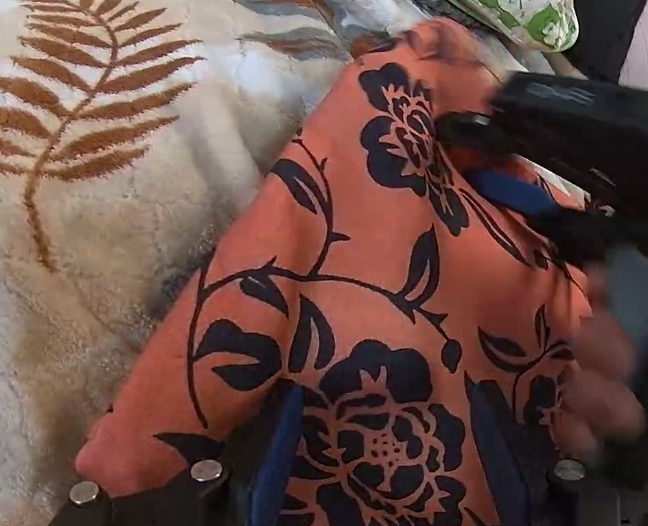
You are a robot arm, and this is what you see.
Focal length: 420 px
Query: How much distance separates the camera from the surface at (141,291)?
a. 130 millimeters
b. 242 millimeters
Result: a
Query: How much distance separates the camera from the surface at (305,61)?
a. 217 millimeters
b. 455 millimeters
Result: a
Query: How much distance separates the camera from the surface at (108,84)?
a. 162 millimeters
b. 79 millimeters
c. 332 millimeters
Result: a
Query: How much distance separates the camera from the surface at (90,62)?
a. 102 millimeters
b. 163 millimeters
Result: b
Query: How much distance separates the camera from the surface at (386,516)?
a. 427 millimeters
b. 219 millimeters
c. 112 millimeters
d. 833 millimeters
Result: c
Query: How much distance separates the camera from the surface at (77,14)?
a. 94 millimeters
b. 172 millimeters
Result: b
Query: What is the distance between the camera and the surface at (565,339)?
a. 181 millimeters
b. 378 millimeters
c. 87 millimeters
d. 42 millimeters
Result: a
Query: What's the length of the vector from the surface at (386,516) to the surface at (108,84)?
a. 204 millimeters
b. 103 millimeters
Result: a
